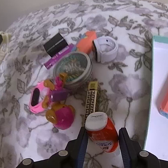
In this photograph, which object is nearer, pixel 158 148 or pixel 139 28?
pixel 158 148

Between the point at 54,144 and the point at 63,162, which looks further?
the point at 54,144

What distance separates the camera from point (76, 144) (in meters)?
0.088

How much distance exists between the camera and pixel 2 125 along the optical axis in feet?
0.805

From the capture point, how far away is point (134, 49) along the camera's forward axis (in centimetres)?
21.9

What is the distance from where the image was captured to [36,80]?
0.880 ft

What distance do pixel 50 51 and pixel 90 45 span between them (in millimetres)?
97

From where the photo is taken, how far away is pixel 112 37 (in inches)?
9.98

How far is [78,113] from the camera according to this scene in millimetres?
193

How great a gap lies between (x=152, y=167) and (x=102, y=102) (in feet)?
0.454

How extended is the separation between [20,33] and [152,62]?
55.4 centimetres

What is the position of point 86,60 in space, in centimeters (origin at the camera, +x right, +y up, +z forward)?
(0.4, 4.0, 20.2)

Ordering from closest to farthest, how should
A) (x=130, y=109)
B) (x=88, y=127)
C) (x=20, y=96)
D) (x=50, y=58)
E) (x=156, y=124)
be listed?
(x=88, y=127) < (x=156, y=124) < (x=130, y=109) < (x=20, y=96) < (x=50, y=58)

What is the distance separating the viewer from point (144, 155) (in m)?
0.065

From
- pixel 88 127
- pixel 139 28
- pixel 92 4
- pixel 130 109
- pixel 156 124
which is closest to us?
pixel 88 127

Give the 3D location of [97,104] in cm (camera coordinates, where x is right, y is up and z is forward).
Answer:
(2.0, -3.0, 18.0)

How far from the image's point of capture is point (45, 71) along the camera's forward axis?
271 millimetres

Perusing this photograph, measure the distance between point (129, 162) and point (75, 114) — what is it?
13.7 centimetres

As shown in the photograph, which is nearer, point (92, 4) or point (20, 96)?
point (20, 96)

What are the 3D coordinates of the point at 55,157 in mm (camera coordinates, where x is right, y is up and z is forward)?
(-21, -49, 71)

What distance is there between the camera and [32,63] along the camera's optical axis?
0.306m

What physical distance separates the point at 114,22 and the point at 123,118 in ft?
0.789

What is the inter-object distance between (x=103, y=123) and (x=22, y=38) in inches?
19.00
